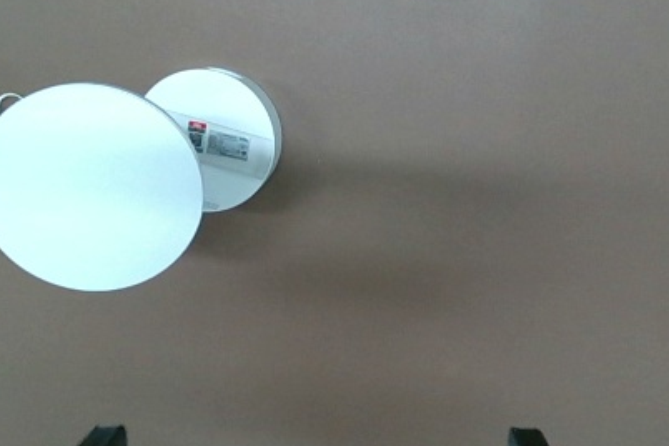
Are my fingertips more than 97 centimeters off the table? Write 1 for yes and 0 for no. 0
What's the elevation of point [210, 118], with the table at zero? 2.9 centimeters
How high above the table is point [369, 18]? 0.0 centimeters
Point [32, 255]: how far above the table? 22.1 centimeters
